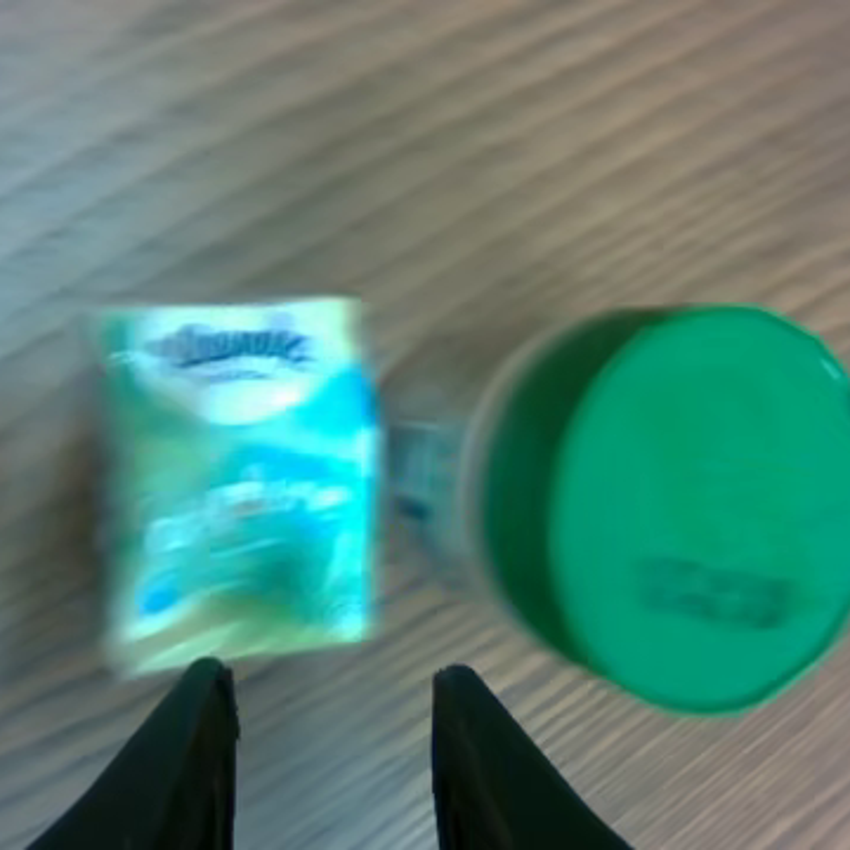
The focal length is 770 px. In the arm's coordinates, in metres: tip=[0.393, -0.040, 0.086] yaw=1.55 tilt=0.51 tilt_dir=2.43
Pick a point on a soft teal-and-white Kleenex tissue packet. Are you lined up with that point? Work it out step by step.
Soft teal-and-white Kleenex tissue packet: pixel (237, 378)
Where the gripper would land: (257, 587)
Error right in the picture ≈ -0.005 m
Error up in the picture ≈ 0.041 m
Picture right, in the arm's axes = (cos(yaw), sin(yaw)) = (cos(1.55), sin(1.55)) = (0.021, 1.000)
Picture up, in the arm's axes = (-sin(yaw), cos(yaw)) = (-1.000, 0.021)
Move = error right * picture right + error up * picture up = -0.005 * (0.021, 1.000) + 0.041 * (-1.000, 0.021) = (-0.041, -0.004) m
Goal = tip + move = (0.393, -0.040) + (-0.041, -0.004) = (0.352, -0.044) m
Distance to move = sqrt((-0.041)^2 + (-0.004)^2) = 0.041 m
Lined up (within 0.02 m)? 0.041 >= 0.02, so no
